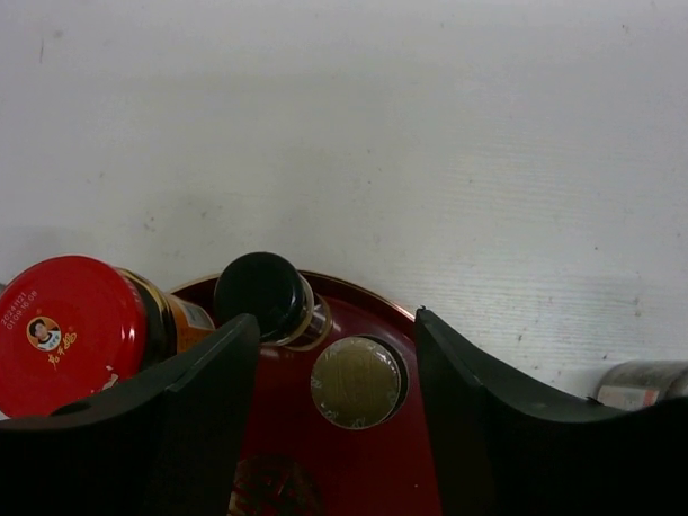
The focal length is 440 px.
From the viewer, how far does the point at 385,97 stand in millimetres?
333

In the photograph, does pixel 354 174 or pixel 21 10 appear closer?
pixel 354 174

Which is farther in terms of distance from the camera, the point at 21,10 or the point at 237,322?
the point at 21,10

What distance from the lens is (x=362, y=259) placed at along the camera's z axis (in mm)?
305

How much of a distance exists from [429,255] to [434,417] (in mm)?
194

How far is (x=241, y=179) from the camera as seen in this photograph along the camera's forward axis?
12.95 inches

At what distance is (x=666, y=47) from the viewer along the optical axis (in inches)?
12.56

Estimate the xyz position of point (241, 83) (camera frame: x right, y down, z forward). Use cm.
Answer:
(-8.0, -13.6, 34.9)

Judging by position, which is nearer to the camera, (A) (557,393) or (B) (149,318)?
(A) (557,393)

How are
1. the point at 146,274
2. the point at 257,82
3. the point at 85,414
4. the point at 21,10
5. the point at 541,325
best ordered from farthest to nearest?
the point at 21,10
the point at 257,82
the point at 146,274
the point at 541,325
the point at 85,414

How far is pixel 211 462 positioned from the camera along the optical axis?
99mm

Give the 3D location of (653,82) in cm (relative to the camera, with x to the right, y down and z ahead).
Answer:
(22.2, -12.6, 31.3)

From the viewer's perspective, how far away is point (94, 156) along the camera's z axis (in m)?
0.348

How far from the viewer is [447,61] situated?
1.097ft

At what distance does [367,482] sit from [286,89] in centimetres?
28.4

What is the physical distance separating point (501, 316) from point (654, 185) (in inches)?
5.49

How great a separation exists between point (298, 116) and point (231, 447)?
0.272 meters

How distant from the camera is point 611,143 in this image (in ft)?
1.002

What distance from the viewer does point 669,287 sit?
0.279 m

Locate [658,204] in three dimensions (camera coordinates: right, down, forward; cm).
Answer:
(21.1, -3.6, 29.2)

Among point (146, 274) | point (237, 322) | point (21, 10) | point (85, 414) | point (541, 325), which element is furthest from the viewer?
point (21, 10)

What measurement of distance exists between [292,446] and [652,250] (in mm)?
266

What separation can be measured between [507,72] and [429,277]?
0.546 feet
